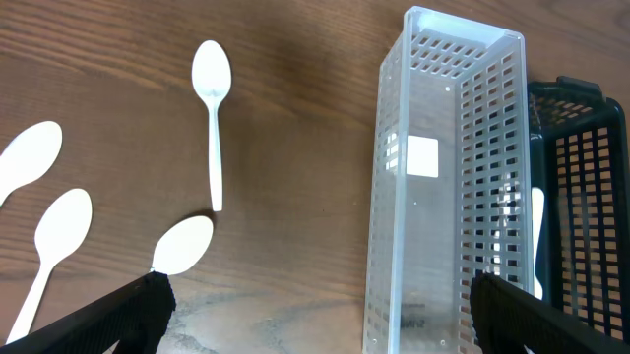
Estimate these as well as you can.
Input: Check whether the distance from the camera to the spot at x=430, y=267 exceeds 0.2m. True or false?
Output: True
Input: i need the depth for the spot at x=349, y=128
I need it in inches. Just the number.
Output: 14.0
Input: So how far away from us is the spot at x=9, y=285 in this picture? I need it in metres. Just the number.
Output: 0.262
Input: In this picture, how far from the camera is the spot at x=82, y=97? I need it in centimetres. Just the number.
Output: 29.7
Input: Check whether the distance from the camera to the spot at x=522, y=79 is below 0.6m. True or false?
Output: True
